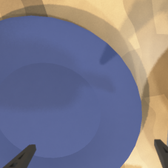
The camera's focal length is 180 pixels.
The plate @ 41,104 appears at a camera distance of 200 mm.
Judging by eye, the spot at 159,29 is 171 mm from the camera.
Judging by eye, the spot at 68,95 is 195 mm from the camera.
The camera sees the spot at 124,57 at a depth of 182 mm.
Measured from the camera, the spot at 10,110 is 205 mm away.
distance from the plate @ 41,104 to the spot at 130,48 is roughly 107 mm
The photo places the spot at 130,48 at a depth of 179 mm.
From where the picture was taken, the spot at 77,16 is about 175 mm away.
